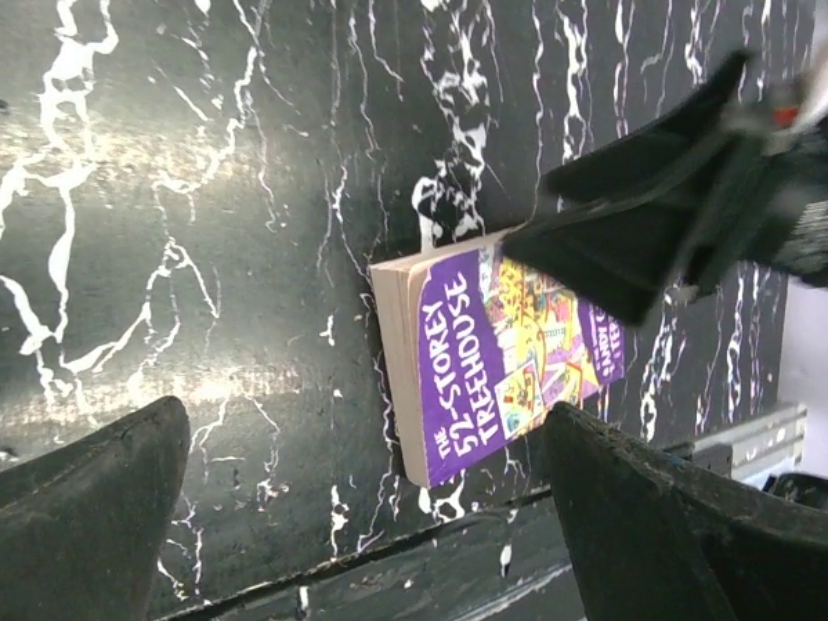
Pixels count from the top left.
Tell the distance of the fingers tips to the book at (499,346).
8.9 in
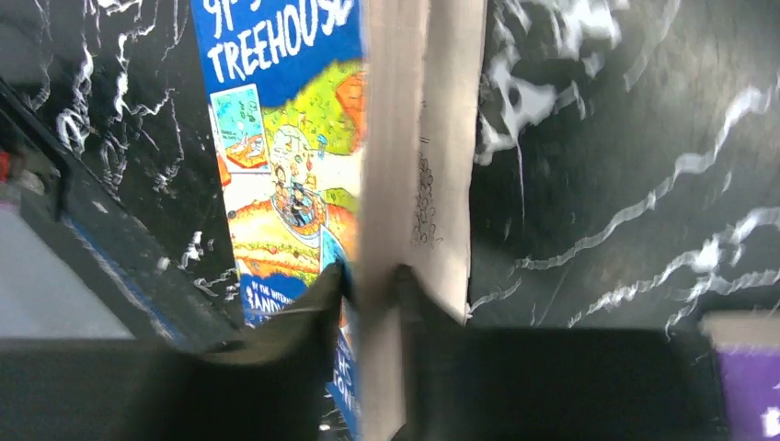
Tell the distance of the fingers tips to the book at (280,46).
3.6 in
